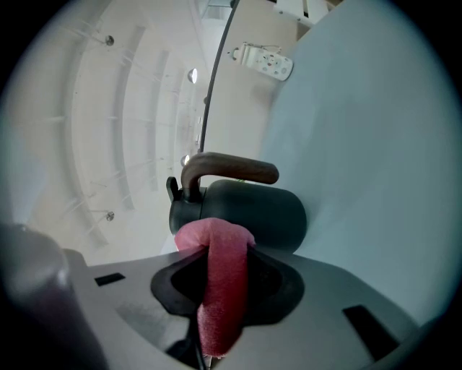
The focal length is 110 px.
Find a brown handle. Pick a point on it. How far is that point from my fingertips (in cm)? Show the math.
Where the fingertips would meet: pixel (224, 239), depth ≈ 10.7 cm
Brown handle: pixel (232, 167), depth ≈ 10.9 cm
Forward = object depth - fingertip depth = 10.9 - 10.7 = 0.2 cm
Right of the fingertips ≈ 0.8 cm
Down from the fingertips ≈ -7.4 cm
Distance = √(forward² + right² + down²) = √(0.2² + 0.8² + (-7.4)²) = 7.4 cm
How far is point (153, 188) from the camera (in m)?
3.71
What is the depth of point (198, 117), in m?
4.75
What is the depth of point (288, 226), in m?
0.14
